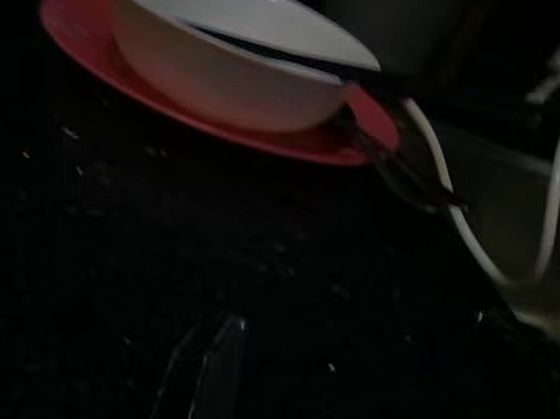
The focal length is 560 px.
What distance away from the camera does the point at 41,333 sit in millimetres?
153

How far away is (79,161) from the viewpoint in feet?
0.754

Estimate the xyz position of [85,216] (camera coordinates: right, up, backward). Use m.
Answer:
(-0.068, -0.003, -0.202)

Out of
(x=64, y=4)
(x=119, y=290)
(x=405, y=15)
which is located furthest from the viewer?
(x=405, y=15)

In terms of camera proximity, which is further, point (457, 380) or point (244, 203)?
point (244, 203)

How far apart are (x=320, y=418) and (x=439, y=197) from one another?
14.9cm

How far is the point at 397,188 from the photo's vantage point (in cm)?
28.9

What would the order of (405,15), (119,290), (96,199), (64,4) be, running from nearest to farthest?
1. (119,290)
2. (96,199)
3. (64,4)
4. (405,15)

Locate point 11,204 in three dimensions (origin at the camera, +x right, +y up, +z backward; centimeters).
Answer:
(-8.9, 0.1, -19.2)

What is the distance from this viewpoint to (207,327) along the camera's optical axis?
0.365 feet

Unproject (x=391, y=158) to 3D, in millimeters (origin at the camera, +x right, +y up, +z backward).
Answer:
(59, 27, -294)

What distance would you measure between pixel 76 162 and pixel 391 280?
0.456 ft

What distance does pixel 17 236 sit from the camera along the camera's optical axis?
7.13 inches

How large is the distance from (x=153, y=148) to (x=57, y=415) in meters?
0.146

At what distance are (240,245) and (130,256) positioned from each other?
46 millimetres

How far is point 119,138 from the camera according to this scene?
25.6 cm

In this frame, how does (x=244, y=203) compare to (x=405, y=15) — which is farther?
(x=405, y=15)

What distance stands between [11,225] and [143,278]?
0.146ft

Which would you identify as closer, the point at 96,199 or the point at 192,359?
the point at 192,359

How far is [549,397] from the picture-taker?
7.6 cm

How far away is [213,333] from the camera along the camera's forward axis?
0.333 feet

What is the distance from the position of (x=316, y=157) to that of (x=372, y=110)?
0.095 m

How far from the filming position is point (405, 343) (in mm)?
208
